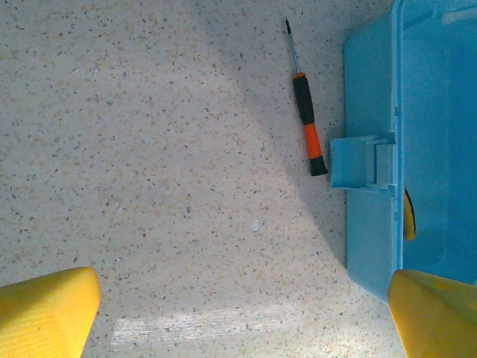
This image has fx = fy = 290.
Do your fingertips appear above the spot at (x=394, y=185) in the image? no
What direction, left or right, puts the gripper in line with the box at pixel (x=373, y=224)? right
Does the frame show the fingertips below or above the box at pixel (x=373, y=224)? below
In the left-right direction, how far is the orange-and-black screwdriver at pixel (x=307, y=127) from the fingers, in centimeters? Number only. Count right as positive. +5.8
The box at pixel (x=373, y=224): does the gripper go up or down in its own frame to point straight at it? down
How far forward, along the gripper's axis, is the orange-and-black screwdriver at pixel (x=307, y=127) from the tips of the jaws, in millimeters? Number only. 192
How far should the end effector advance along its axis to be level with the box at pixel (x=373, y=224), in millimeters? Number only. 137
